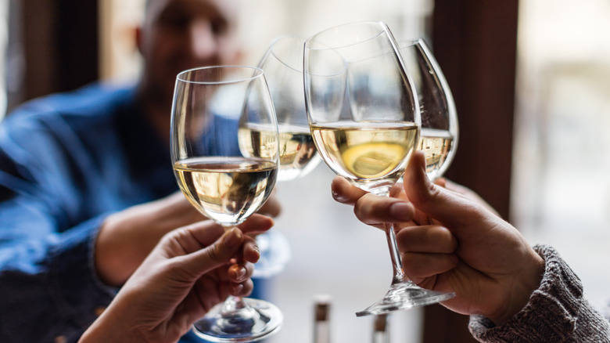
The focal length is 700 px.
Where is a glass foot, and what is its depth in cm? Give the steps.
Position in the image: (405, 299)
Edge pixels: (356, 312), (454, 293)
Span in the image = √((454 - 356)² + (312 - 293)²) = 100 px
Actual span ≈ 7.1 cm
Distance from the camera = focal length · actual span / span in the image = 700 · 7.1 / 100 = 49.7 cm
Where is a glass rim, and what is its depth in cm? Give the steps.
Position in the image: (220, 81)
Edge pixels: (176, 77), (263, 73)
Span in the image = √((263 - 176)² + (77 - 73)²) = 87 px
Actual span ≈ 6.6 cm
Distance from the camera = focal length · actual span / span in the image = 700 · 6.6 / 87 = 53.1 cm
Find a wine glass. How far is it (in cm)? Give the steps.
Position in the image: (367, 125)
Edge pixels: (343, 27), (404, 308)
Span in the image = √((404 - 343)² + (308 - 27)²) = 288 px
Actual span ≈ 20.3 cm
Distance from the camera = focal length · actual span / span in the image = 700 · 20.3 / 288 = 49.3 cm
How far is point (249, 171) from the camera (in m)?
0.502
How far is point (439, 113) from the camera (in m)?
0.576
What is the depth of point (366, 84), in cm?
50.9
